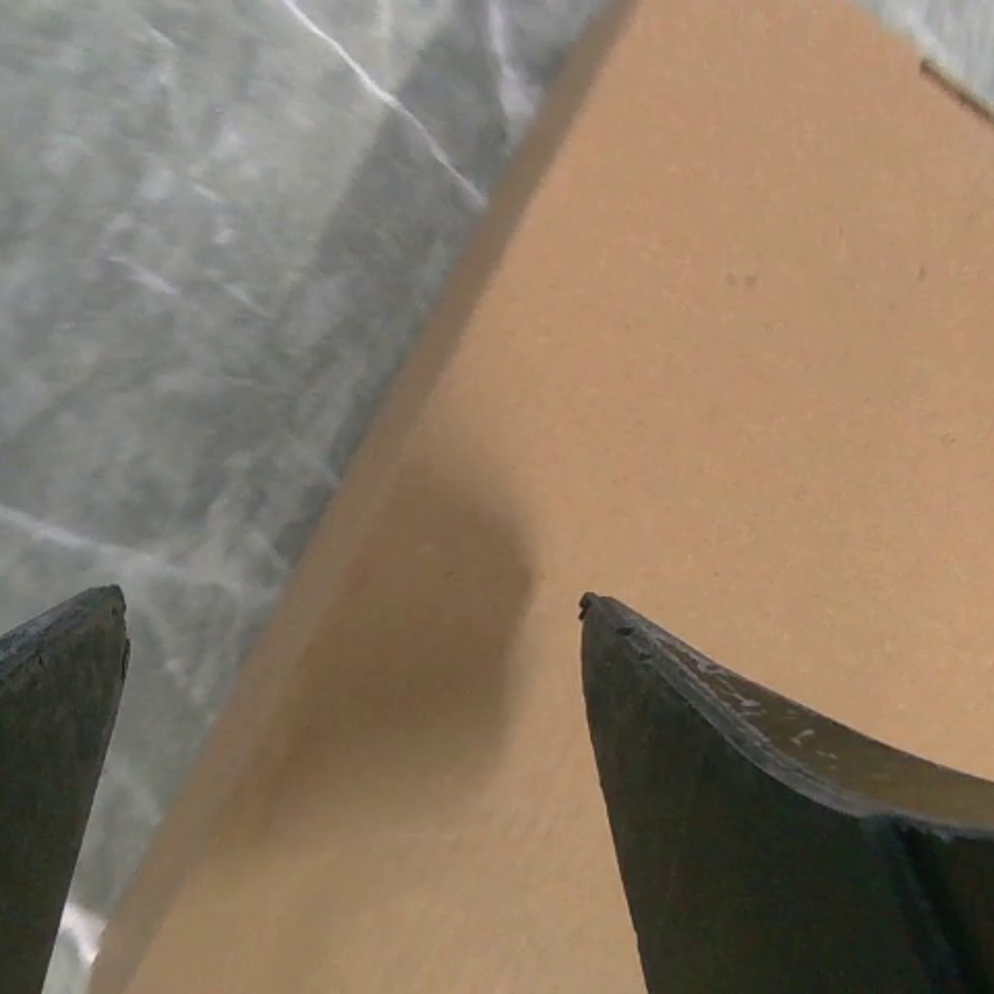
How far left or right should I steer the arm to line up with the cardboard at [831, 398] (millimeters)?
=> Right by 97 mm
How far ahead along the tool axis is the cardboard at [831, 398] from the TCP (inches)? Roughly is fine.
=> 2 in
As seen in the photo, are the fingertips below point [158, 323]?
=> Yes
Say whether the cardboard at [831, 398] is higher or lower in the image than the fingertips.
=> Higher
